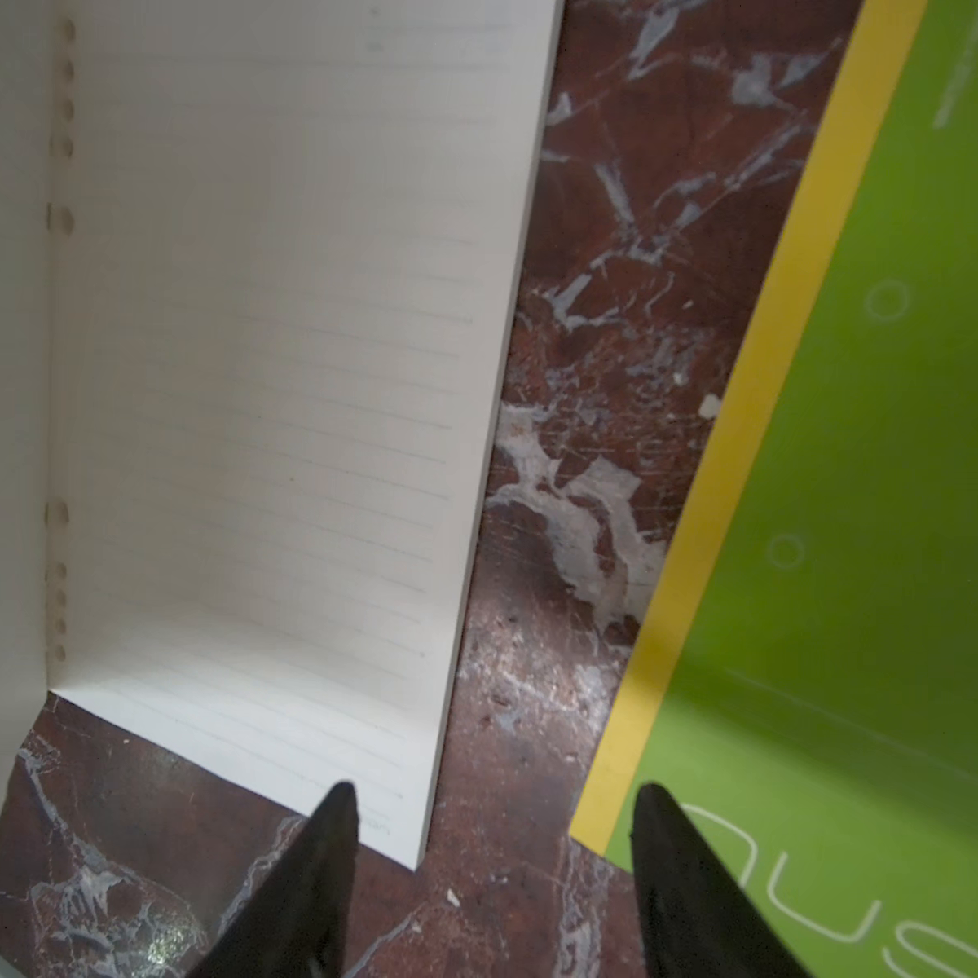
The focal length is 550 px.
Question: How far is the green notebook near (964, 724) laterally from where the fingertips are? Tell me briefly.
Answer: 0.090 metres right, roughly.

Question: What is the depth gap between the gripper fingertips and the green notebook near (964, 724), along the approach direction only? Tell me briefly.
Answer: 0.014 metres ahead.

